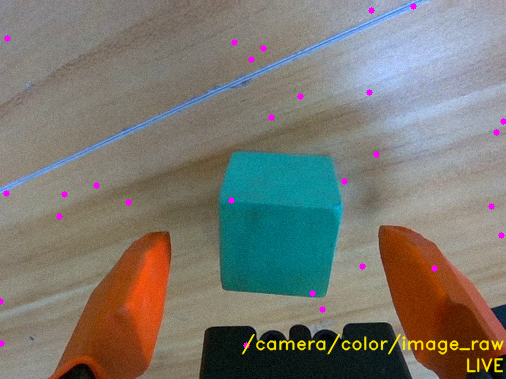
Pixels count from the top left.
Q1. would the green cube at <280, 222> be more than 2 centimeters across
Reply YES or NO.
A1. YES

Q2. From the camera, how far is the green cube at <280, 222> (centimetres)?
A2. 11.7 centimeters

